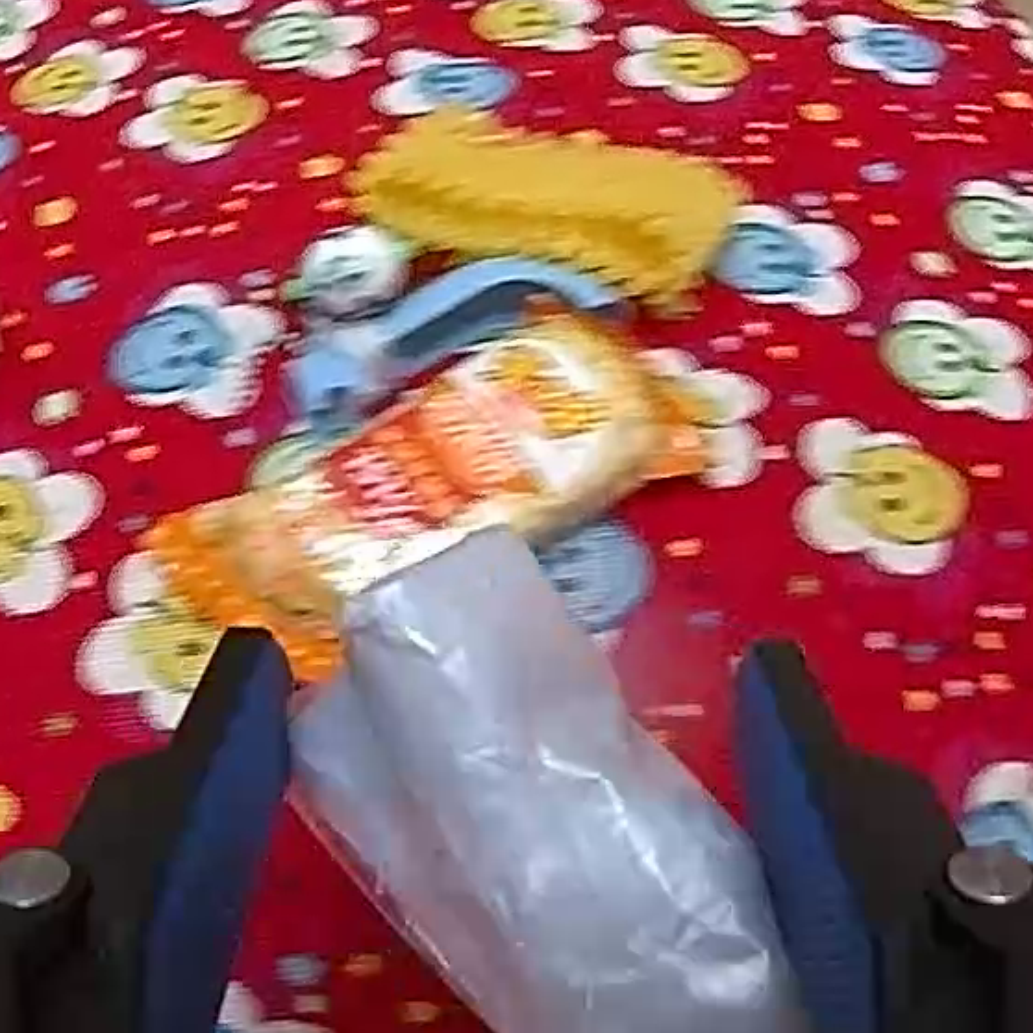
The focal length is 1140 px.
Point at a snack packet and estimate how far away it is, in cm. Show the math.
Position in the image: (543, 424)
Edges: (206, 618), (652, 371)
Span in pixels = sqrt((652 - 206)**2 + (618 - 371)**2) = 510 px
True span ~ 9.8 cm
Distance from the camera = focal length * true span / span in pixels = 1140 * 9.8 / 510 = 21.9 cm
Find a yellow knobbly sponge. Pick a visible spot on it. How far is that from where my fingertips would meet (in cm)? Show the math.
Where the fingertips would meet: pixel (522, 664), depth ~ 13.1 cm
Yellow knobbly sponge: pixel (635, 217), depth ~ 24.4 cm
Forward = object depth - fingertip depth = 24.4 - 13.1 = 11.3 cm
Right of the fingertips ~ 2.4 cm
Down from the fingertips ~ -6.7 cm
Straight-line distance = sqrt(forward**2 + right**2 + down**2) = sqrt(11.3**2 + 2.4**2 + (-6.7)**2) = 13.4 cm
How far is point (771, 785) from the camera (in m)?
0.098
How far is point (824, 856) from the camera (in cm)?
8.3
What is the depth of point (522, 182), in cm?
25.4
